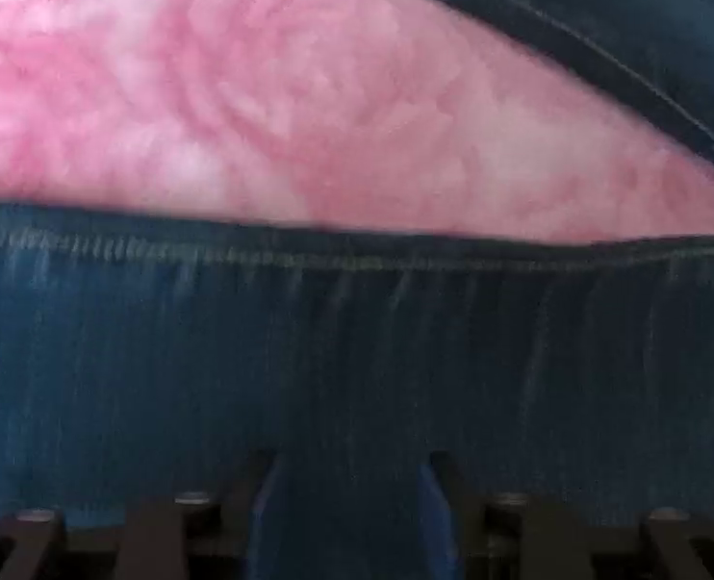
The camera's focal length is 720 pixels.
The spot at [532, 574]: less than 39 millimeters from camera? nope
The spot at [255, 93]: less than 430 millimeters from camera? yep
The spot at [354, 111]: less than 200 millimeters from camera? nope
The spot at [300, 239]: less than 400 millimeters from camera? yep
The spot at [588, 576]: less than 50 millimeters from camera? nope
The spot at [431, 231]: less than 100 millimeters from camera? nope
